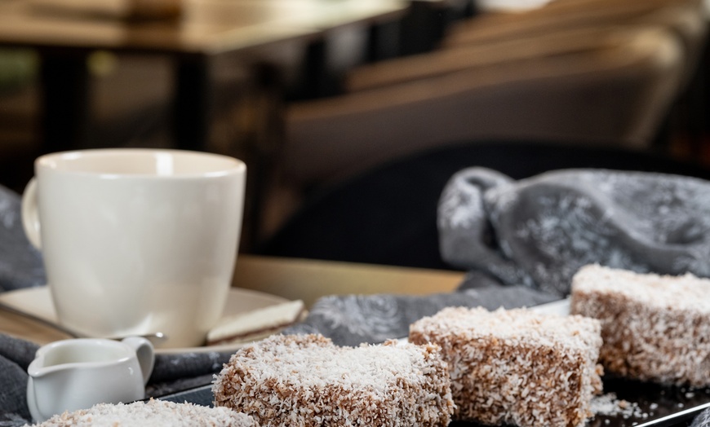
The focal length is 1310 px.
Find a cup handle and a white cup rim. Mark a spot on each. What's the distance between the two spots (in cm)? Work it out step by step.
Cup handle: at (31, 214), depth ≈ 61.9 cm
White cup rim: at (139, 171), depth ≈ 61.6 cm
Gap in the image plane ≈ 5.6 cm
Depth gap = 61.9 - 61.6 = 0.3 cm
Straight-line distance = √(gap in the image plane² + depth gap²) = √(5.6² + 0.3²) = 5.6 cm
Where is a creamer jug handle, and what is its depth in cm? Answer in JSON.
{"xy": [143, 354], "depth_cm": 53.1}
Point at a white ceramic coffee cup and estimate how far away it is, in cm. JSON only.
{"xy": [136, 238], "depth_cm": 55.6}
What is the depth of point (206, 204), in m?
0.566
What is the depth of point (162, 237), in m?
0.559
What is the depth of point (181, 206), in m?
0.559
